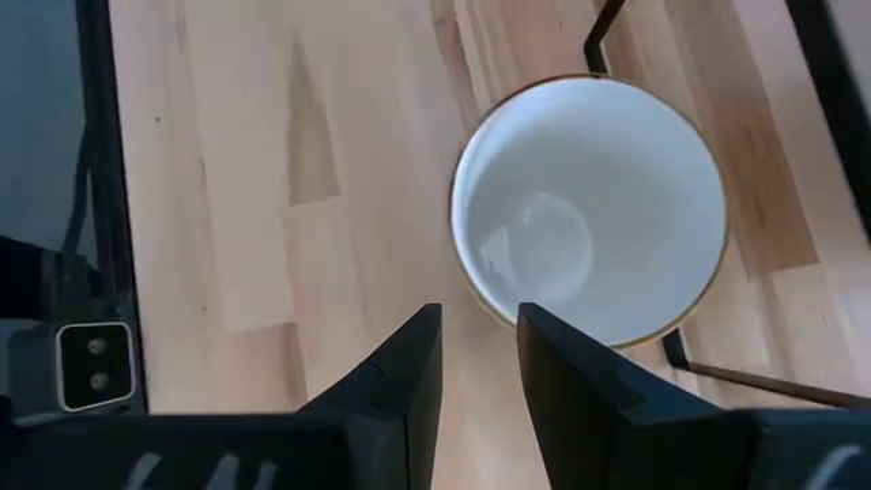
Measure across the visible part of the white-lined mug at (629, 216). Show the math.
Actual span ≈ 9.0 cm
Opposite edges: (455, 177), (726, 238)
Span in pixels = sqrt((726 - 455)^2 + (238 - 177)^2) = 278 px
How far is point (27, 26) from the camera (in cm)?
29.3
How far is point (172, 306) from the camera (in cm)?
26.4
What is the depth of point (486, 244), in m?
0.262
